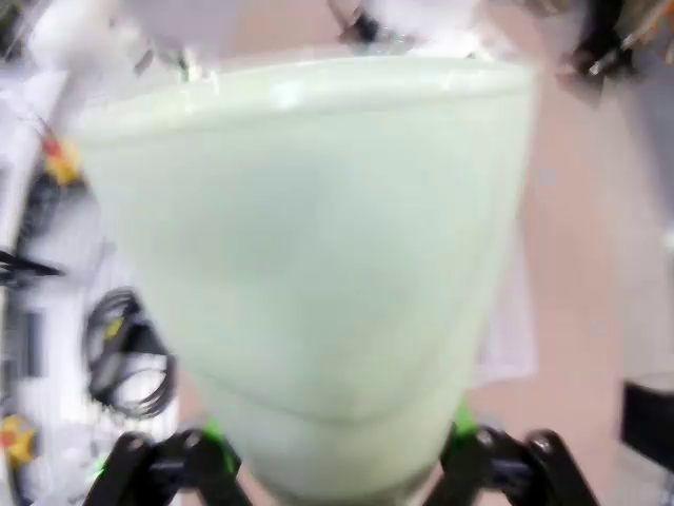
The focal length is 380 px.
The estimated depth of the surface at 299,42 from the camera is 0.552 m.
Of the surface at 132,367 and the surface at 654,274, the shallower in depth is the surface at 132,367.
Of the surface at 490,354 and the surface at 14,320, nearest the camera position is the surface at 490,354.
